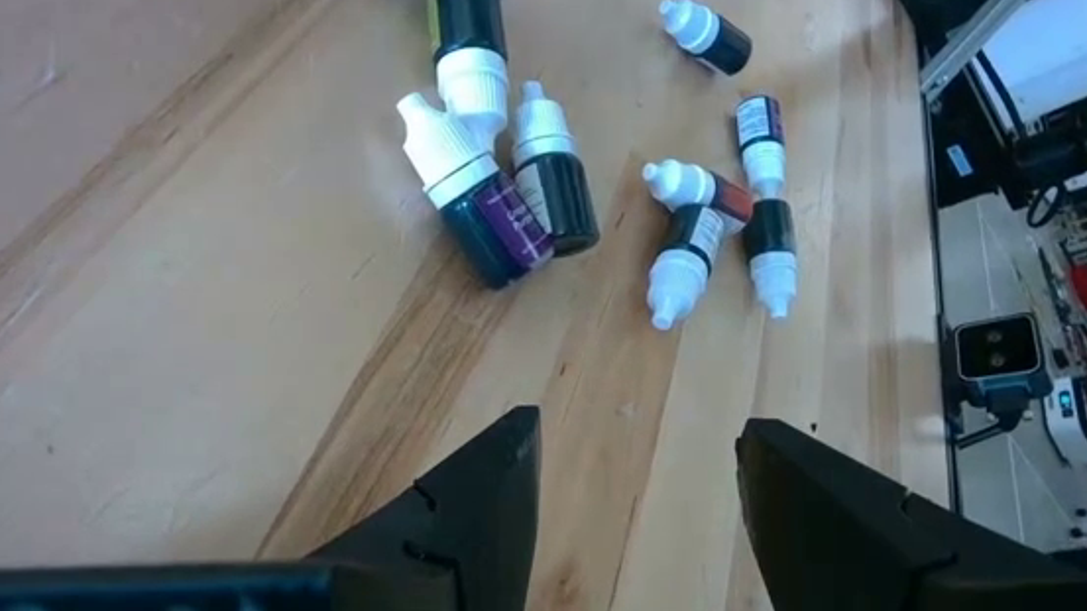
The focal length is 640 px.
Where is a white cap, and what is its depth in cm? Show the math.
Location: (470, 67)
Edges: (445, 100), (506, 100)
Apparent size = 506 - 445 = 61 px
Physical size ≈ 1.2 cm
Distance from the camera = focal length × physical size / apparent size = 640 × 1.2 / 61 = 12.6 cm
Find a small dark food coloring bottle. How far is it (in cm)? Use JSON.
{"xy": [706, 34], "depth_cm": 19.5}
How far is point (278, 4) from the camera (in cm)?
11.3
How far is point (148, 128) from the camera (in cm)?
9.3
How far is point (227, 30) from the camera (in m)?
0.105
